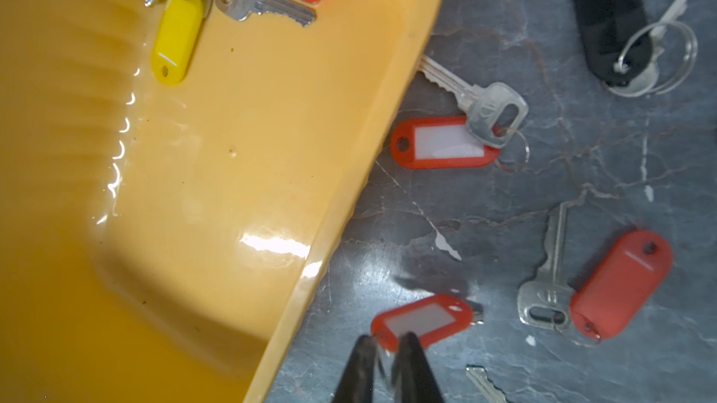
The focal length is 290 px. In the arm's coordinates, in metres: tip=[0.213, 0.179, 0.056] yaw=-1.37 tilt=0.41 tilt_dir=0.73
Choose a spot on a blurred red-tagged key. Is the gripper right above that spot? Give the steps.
Blurred red-tagged key: pixel (423, 317)
Going straight down, the gripper lands at: (411, 271)
Gap right in the picture: about 0.009 m
Gap up in the picture: about -0.008 m
Picture right, in the arm's axes = (cos(yaw), sin(yaw)) = (cos(-1.37), sin(-1.37)) = (0.199, -0.980)
Picture up, in the arm's axes = (-sin(yaw), cos(yaw)) = (0.980, 0.199)
Move = gap right * picture right + gap up * picture up = 0.009 * (0.199, -0.980) + (-0.008) * (0.980, 0.199) = (-0.006, -0.010) m
Target = tip + move = (0.213, 0.179) + (-0.006, -0.010) = (0.207, 0.169) m
Distance to move = sqrt((-0.006)^2 + (-0.010)^2) = 0.012 m
Lined up (within 0.02 m)? 0.012 < 0.02, so yes
